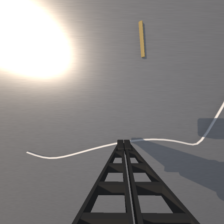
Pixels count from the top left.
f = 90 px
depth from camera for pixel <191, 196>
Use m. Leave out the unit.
0.182
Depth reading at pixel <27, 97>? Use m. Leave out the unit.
0.135
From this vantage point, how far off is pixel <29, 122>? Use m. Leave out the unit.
0.147
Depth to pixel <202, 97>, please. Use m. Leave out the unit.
0.126
